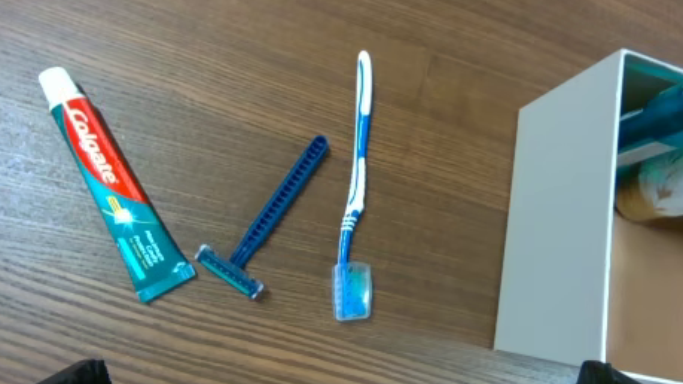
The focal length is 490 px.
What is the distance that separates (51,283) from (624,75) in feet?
1.20

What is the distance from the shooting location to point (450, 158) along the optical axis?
13.98 inches

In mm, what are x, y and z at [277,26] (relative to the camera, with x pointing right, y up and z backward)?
(-45, 116, -343)

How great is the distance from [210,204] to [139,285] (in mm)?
64

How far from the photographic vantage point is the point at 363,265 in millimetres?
319

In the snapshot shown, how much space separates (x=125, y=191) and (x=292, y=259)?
0.354 feet

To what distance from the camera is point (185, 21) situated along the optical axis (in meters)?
0.33

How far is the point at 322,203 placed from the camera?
0.32m

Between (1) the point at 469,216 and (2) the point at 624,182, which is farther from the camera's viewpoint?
(2) the point at 624,182

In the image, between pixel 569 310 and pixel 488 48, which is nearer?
pixel 569 310

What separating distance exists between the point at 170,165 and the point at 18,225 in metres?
0.09

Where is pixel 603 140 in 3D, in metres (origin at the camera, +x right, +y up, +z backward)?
(0.148, 0.029, -0.273)

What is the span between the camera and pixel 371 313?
31.6cm

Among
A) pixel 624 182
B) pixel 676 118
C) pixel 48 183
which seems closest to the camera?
pixel 676 118

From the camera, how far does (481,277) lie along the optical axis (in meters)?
0.34

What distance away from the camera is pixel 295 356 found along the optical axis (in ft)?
0.98

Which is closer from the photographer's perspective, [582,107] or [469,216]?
[582,107]

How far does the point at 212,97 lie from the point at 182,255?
10.5 centimetres

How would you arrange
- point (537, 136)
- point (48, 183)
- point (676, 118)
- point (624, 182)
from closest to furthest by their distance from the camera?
point (676, 118) < point (48, 183) < point (537, 136) < point (624, 182)

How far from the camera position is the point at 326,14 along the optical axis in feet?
1.16

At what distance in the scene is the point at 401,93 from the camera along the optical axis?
35.6 cm

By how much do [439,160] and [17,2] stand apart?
29.2 cm

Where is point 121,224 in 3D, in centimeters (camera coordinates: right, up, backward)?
(-12.7, -1.9, -27.8)
